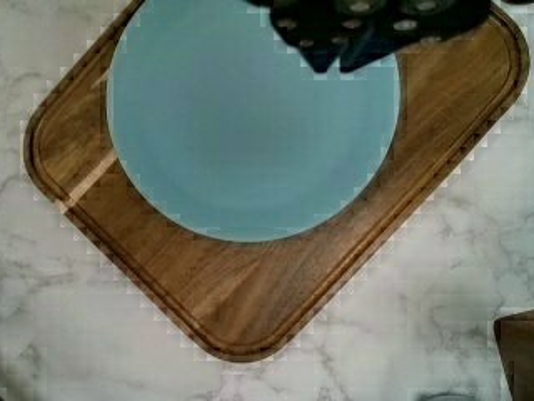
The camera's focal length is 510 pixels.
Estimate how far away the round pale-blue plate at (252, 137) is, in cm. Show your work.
True size ≈ 24.6 cm
Opposite edges: (109, 75), (372, 174)
Size in the image = √((372 − 109)² + (174 − 75)²) = 281 px
Depth = focal length × true size / size in the image = 510 × 24.6 / 281 = 44.6 cm
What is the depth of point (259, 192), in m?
0.45
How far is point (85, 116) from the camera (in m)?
0.49
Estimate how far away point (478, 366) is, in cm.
44.5
